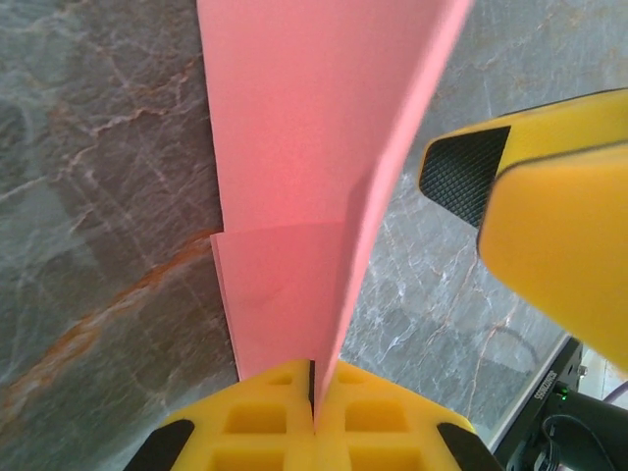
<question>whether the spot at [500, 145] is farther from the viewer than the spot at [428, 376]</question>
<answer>no</answer>
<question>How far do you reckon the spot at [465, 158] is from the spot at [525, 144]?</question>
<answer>about 1.6 centimetres</answer>
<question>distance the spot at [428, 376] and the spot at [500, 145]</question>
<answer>about 12.5 centimetres</answer>
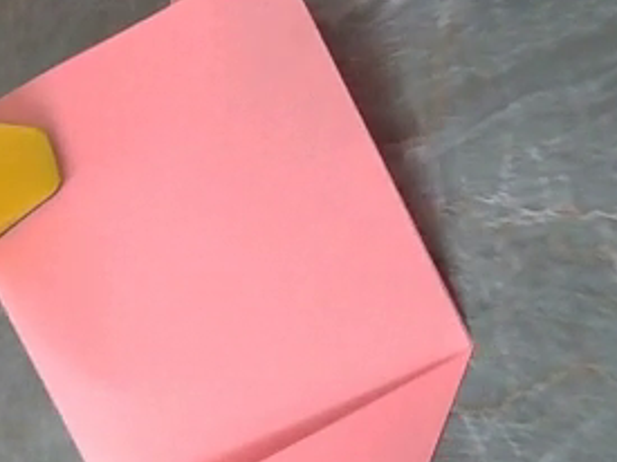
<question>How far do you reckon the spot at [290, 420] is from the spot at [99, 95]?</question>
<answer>about 8.5 centimetres</answer>
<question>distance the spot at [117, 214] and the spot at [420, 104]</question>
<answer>about 7.1 centimetres</answer>
